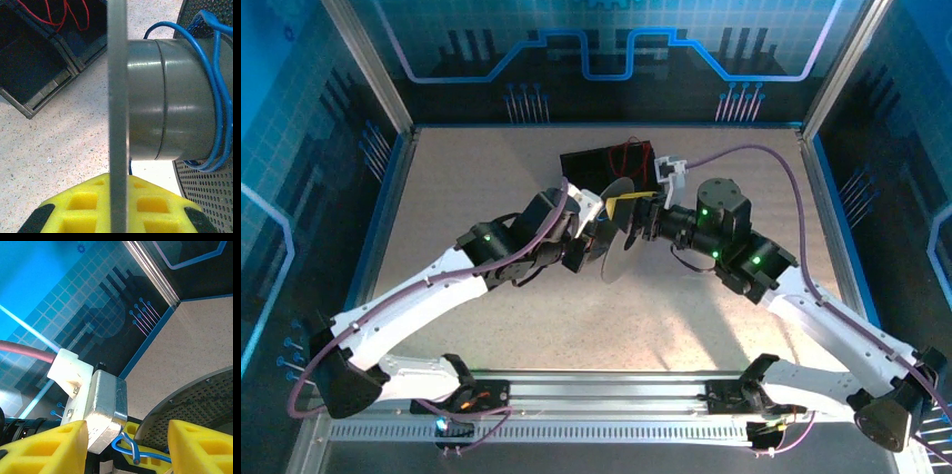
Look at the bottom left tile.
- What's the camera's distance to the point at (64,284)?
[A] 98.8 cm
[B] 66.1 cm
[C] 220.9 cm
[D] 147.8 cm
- [B] 66.1 cm
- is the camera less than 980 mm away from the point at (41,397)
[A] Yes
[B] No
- [A] Yes
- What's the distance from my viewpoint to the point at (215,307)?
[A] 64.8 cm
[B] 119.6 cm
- [A] 64.8 cm
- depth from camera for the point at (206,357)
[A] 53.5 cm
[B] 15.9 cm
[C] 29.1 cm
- [A] 53.5 cm
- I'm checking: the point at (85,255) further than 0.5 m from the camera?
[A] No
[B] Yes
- [B] Yes
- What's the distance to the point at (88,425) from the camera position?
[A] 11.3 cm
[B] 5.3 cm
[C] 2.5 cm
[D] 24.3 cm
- [A] 11.3 cm
